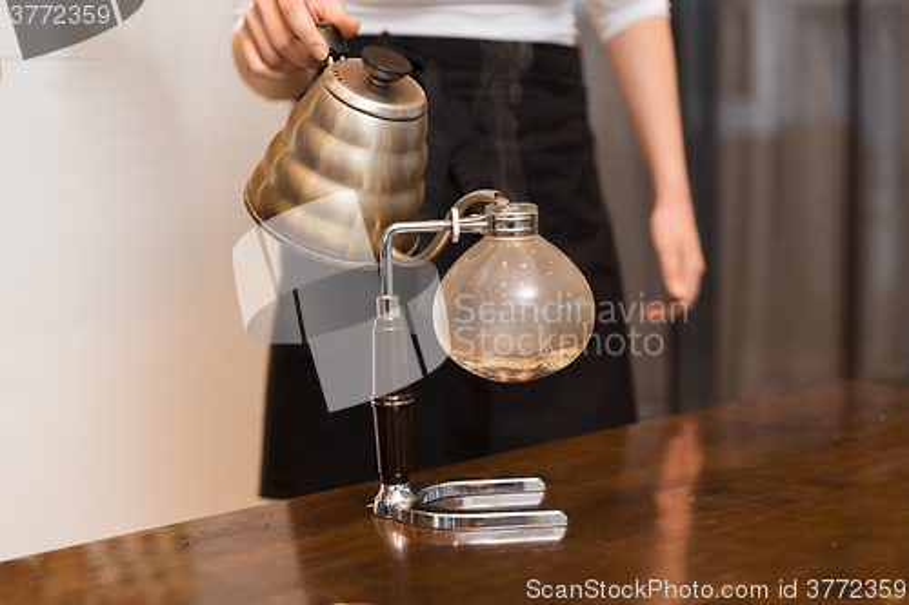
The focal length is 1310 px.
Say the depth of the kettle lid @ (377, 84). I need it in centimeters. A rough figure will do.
91 cm

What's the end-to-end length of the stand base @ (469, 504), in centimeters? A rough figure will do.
14 cm

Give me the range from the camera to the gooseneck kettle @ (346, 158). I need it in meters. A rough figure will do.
0.91 m

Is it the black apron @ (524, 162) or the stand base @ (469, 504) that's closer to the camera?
the stand base

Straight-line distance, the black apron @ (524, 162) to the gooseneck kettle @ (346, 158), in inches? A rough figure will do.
15 in

